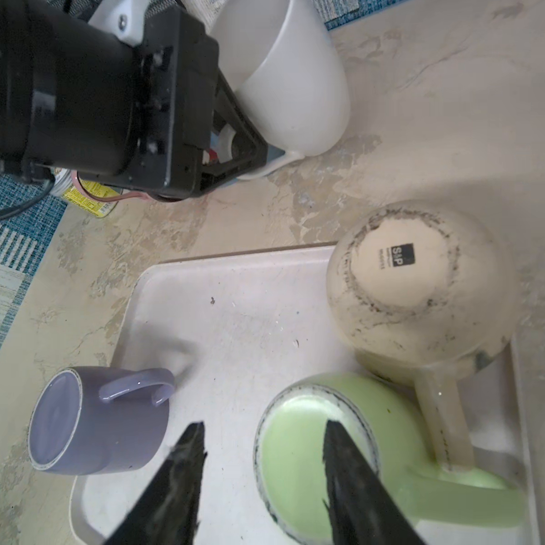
- range to the tray at (234, 302) from gripper tips: 22.2 cm
- end effector approach distance the green mug at (286, 453): 2.4 cm
- the purple mug at (98, 419) side-to-side offset relative to the gripper: 13.3 cm to the left
- horizontal and vertical gripper correction for the green mug at (286, 453): 1.1 cm to the right and 4.0 cm down
- offset to the upturned beige mug at (404, 269), gripper frame: 7.0 cm to the right, 2.0 cm up and 7.1 cm forward
- fingertip plane to the purple mug at (98, 419): 11.1 cm
